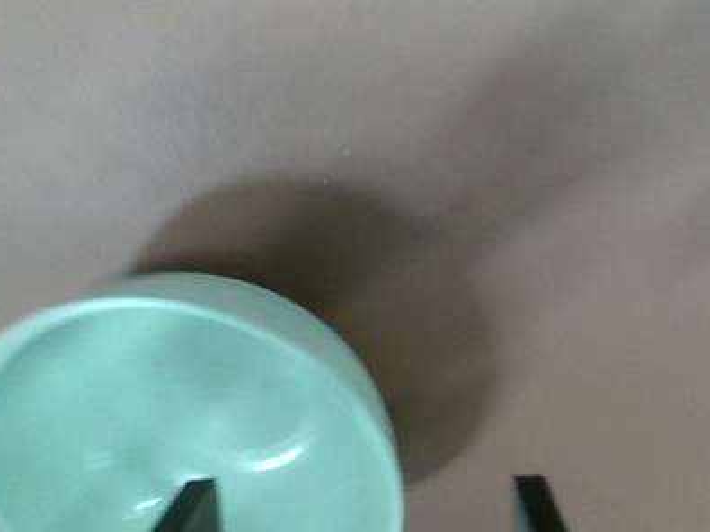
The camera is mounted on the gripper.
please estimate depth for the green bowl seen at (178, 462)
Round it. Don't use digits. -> Eleven inches
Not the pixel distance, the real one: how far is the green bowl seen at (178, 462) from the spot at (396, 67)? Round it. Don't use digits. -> Seven inches
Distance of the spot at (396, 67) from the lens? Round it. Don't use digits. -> Eight inches
